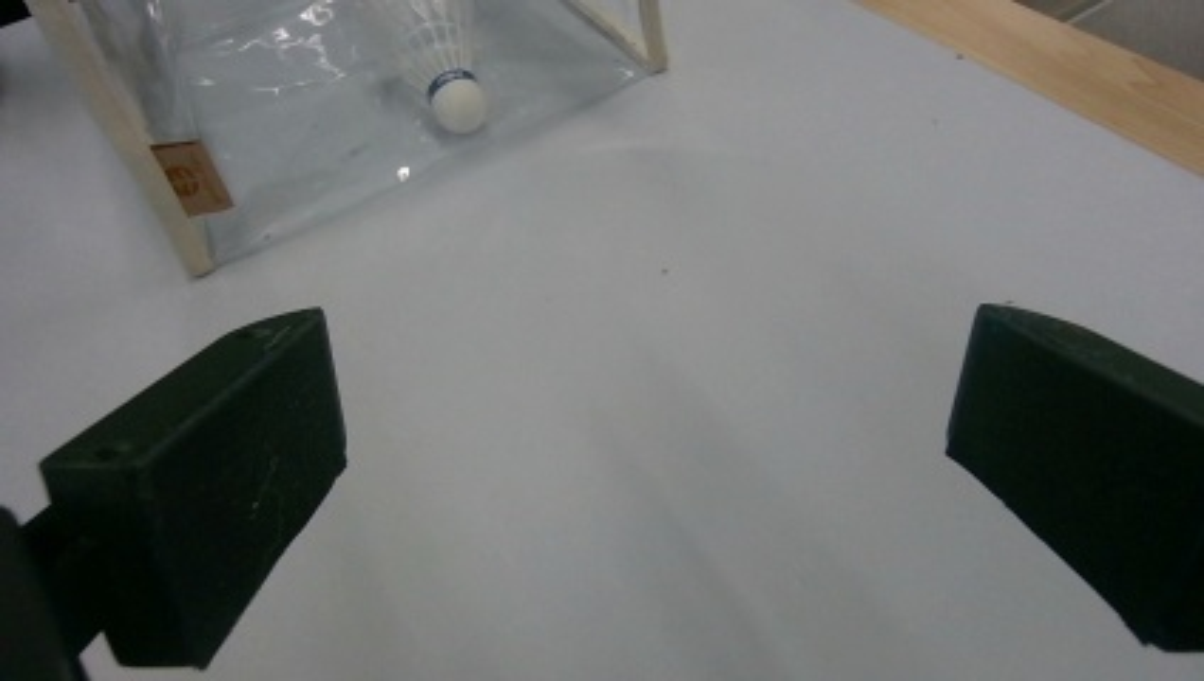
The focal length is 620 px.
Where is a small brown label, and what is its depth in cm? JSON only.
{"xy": [185, 163], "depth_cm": 23.5}
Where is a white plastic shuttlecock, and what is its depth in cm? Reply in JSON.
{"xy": [427, 35], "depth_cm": 35.1}
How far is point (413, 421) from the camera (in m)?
0.220
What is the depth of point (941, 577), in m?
0.178
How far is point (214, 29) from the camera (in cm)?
38.4
